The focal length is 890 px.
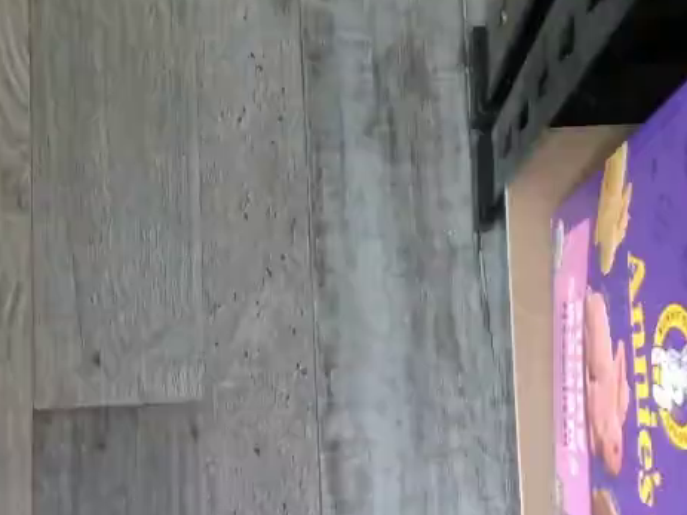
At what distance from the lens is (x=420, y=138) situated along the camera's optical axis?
0.468m

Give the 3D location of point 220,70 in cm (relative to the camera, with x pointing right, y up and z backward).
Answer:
(-6.5, 9.8, -47.6)

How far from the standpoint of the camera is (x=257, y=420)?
447mm

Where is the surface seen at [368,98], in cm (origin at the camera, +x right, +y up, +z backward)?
(1.3, 8.3, -47.2)

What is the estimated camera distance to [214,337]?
17.88 inches

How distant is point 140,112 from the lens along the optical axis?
18.65 inches

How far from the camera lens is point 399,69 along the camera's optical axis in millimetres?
475

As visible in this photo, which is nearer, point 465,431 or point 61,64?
point 465,431

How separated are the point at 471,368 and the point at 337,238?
0.095 meters

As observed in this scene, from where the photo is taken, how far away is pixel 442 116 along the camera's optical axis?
0.470 meters

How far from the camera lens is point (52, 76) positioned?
1.566 feet

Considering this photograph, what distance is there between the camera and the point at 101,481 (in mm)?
445

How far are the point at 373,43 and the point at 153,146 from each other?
0.127 meters

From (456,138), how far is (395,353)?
117 millimetres

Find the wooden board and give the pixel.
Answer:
(534, 410)

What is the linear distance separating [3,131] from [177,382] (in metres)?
0.159

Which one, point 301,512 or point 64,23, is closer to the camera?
point 301,512
